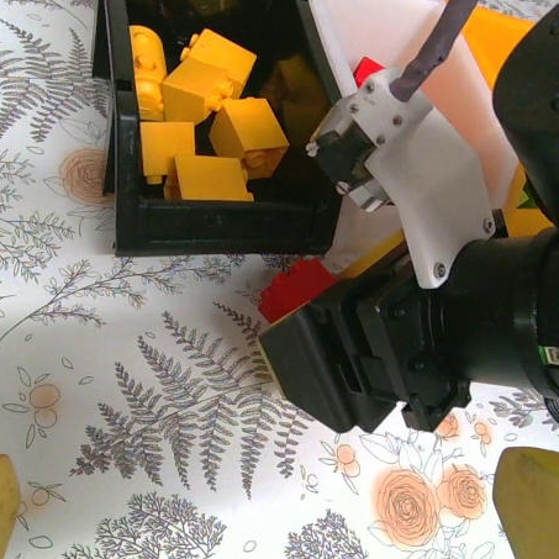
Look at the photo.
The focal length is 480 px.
How wide is the yellow lego @ <246, 132> from the gripper's point of view?
A. 2.7 centimetres B. 1.6 centimetres C. 7.8 centimetres D. 4.6 centimetres
Answer: D
Find the depth of the yellow lego @ <246, 132>.
A. 14.0 centimetres B. 6.9 centimetres C. 28.3 centimetres D. 3.4 centimetres
Answer: C
